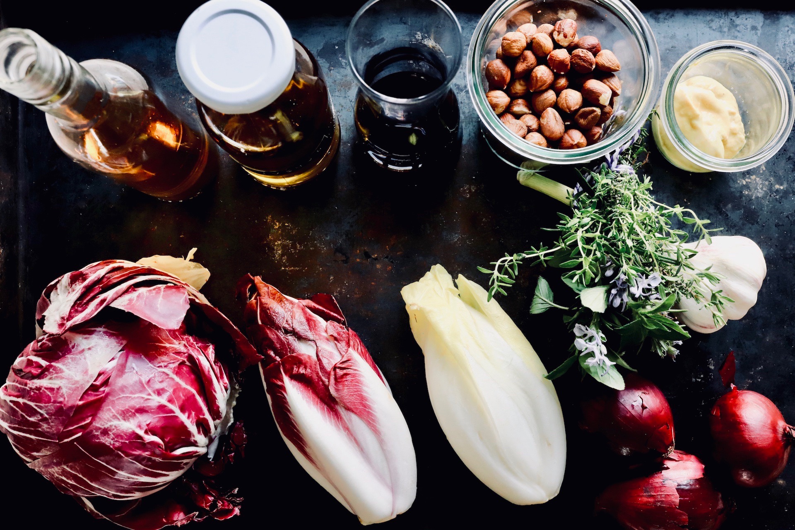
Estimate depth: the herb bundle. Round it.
16 in.
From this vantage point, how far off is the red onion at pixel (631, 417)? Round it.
16 in.
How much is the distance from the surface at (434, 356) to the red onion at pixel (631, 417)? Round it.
5 in.
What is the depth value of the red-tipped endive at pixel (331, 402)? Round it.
16 in.
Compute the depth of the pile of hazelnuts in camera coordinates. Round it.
16 in.
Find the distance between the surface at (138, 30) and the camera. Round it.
18 in.
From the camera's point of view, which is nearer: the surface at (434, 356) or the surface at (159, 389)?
The surface at (159, 389).
